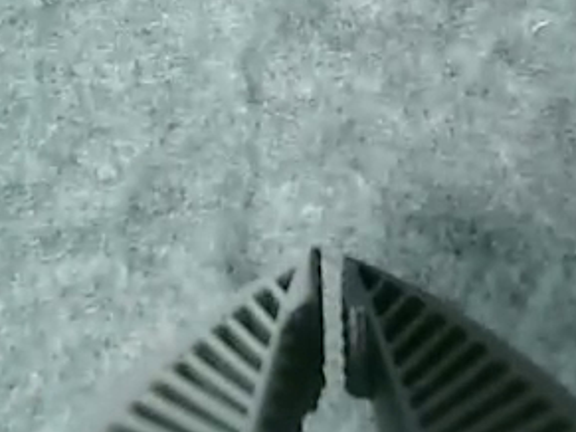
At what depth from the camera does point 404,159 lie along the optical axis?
16.9 centimetres

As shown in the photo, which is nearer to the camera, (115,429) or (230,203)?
(115,429)

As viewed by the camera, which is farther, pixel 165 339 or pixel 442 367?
pixel 165 339

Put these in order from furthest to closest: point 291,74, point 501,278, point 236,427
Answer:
point 291,74 → point 501,278 → point 236,427

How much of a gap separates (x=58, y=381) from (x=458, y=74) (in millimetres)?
94

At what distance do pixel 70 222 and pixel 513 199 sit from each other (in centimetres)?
8.6

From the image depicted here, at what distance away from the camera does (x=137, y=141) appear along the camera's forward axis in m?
0.184

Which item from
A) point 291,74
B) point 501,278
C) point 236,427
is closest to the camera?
point 236,427

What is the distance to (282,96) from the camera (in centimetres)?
17.9

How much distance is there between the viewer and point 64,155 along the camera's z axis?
0.187 metres

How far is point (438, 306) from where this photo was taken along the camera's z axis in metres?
0.118

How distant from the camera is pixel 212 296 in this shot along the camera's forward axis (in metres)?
0.171

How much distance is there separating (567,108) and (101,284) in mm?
95

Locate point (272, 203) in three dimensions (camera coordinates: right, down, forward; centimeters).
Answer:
(-0.3, -0.2, 17.3)

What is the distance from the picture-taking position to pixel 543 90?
0.167 meters

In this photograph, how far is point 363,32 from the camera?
0.588ft

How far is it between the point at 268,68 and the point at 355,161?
0.092ft

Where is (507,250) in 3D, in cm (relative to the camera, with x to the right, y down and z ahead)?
(4.0, 0.6, 15.9)

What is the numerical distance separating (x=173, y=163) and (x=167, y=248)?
0.057 ft

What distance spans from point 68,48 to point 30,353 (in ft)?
0.206

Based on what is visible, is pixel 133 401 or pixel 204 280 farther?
pixel 204 280

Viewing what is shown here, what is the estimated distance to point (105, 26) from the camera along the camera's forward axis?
19.3cm

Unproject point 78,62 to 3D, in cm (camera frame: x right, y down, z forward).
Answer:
(-4.4, -3.2, 19.2)
